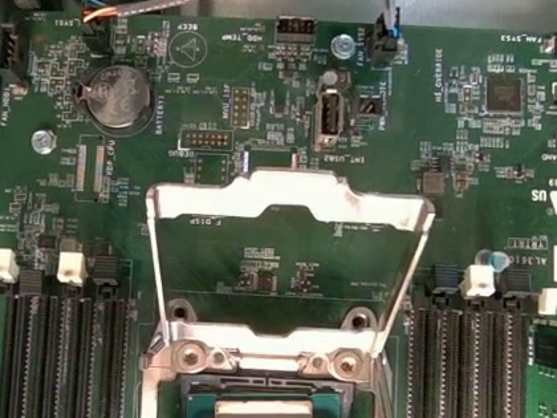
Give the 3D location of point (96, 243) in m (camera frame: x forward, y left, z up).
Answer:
(0.160, 0.057, -0.011)

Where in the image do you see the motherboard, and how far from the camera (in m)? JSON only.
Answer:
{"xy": [207, 130], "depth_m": 0.168}

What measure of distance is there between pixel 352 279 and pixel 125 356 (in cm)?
7.4

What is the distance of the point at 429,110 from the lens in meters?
0.174

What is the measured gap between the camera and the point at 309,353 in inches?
6.02

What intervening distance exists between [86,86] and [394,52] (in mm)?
95

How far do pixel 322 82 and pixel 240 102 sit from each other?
0.088ft

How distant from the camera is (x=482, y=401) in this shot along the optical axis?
0.158 meters

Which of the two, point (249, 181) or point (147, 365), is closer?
point (249, 181)

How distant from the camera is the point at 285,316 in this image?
16.1 cm

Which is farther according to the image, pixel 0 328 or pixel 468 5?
pixel 468 5

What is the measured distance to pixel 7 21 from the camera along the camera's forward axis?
167 mm

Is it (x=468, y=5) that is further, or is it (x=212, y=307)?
(x=468, y=5)

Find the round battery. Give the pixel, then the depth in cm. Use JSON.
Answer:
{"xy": [116, 96], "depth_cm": 16.1}

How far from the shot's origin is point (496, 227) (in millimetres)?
170

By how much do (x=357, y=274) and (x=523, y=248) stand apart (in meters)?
0.053

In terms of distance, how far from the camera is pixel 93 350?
15.3 cm

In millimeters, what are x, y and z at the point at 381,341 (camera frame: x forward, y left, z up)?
(143, -28, -36)

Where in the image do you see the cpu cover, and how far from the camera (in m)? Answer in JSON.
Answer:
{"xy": [285, 201], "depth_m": 0.112}

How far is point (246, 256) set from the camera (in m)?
0.163
